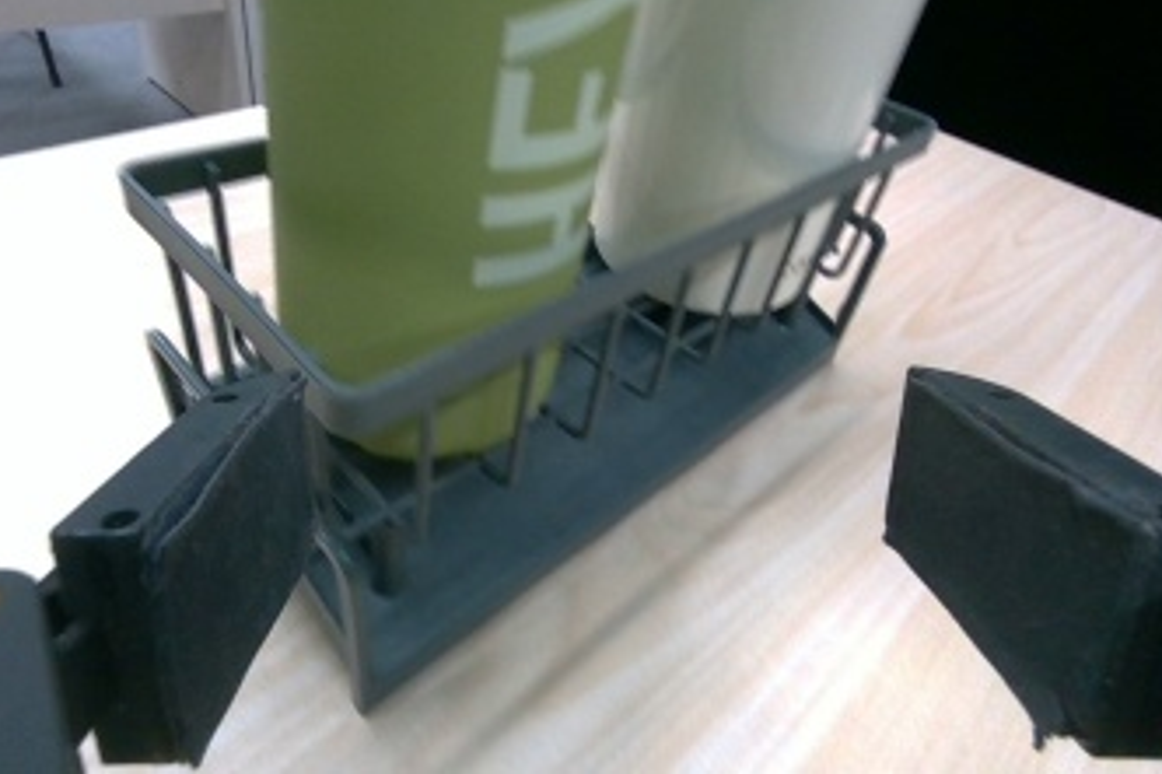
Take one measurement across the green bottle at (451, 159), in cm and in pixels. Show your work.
Physical size ≈ 6.2 cm
Edge pixels: (271, 159), (596, 159)
Apparent size = 596 - 271 = 325 px
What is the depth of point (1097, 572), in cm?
6.5
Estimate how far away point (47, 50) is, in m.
1.947
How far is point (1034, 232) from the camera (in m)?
0.441
